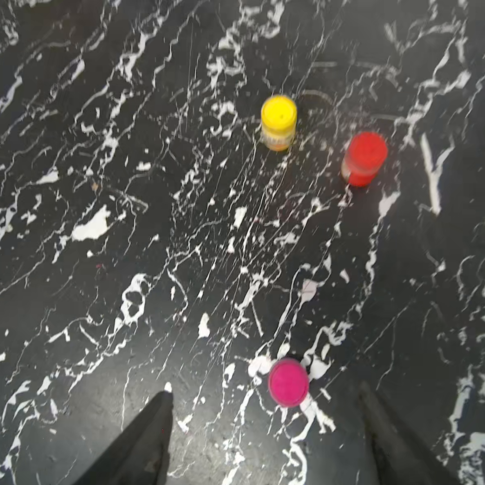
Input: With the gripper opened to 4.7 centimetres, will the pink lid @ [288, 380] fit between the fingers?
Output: yep
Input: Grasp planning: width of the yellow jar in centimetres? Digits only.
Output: 3.1
